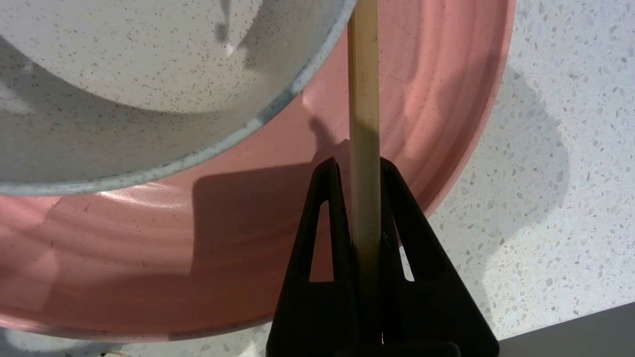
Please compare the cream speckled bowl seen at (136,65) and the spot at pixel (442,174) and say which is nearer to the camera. the cream speckled bowl seen at (136,65)
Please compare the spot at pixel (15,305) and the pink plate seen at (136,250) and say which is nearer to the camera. the spot at pixel (15,305)
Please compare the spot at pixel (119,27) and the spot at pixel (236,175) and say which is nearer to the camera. the spot at pixel (119,27)
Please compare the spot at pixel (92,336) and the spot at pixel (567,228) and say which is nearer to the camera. the spot at pixel (92,336)
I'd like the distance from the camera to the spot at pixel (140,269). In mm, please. approximately 116 millimetres
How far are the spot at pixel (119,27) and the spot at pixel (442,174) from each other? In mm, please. approximately 116 millimetres
